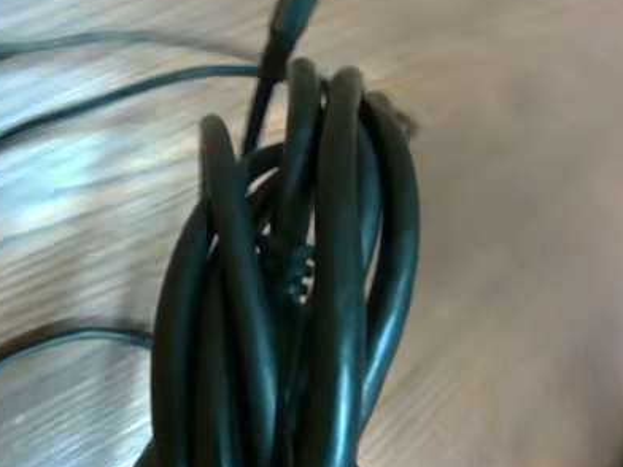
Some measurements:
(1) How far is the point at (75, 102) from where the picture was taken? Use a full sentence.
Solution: From the lens, the point at (75, 102) is about 9 inches away.
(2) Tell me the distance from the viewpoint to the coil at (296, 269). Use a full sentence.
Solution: The scene depth at the coil at (296, 269) is 3 inches.
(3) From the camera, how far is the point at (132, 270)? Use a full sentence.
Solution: The image puts the point at (132, 270) at a depth of 9 inches.
